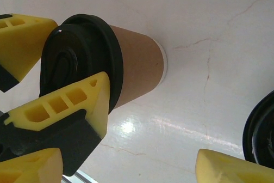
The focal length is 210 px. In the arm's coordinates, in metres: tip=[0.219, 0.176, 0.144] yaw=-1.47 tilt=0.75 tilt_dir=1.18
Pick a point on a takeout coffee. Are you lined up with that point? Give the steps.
Takeout coffee: pixel (138, 64)
Spot straight below the gripper: (221, 104)
Error right in the image ≈ -0.051 m
Error up in the image ≈ 0.037 m
Image right, in the arm's axes = (cos(yaw), sin(yaw)) = (cos(-1.47), sin(-1.47)) = (0.101, -0.995)
Image up, in the arm's axes = (-sin(yaw), cos(yaw)) = (0.995, 0.101)
Move = error right * image right + error up * image up = -0.051 * (0.101, -0.995) + 0.037 * (0.995, 0.101) = (0.032, 0.054) m
Goal = tip + move = (0.219, 0.176) + (0.032, 0.054) = (0.251, 0.230) m
Length of the move = sqrt(0.032^2 + 0.054^2) = 0.063 m
Lined up (within 0.02 m)? 0.063 >= 0.02, so no
